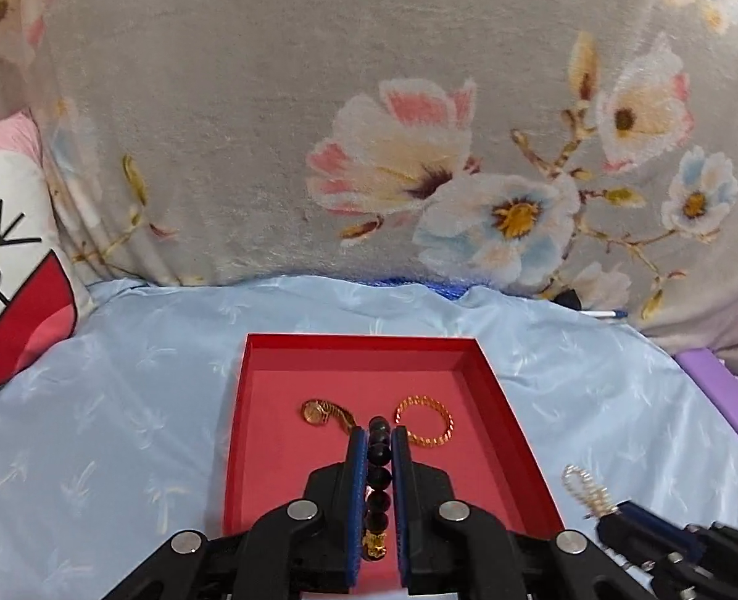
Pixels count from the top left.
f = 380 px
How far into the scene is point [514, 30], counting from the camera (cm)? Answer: 29.3
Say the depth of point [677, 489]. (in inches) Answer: 11.4
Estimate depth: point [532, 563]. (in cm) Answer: 5.5
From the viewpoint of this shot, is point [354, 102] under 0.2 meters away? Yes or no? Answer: No
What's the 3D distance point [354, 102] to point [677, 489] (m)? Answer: 0.564
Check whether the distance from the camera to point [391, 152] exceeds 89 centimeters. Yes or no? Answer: No
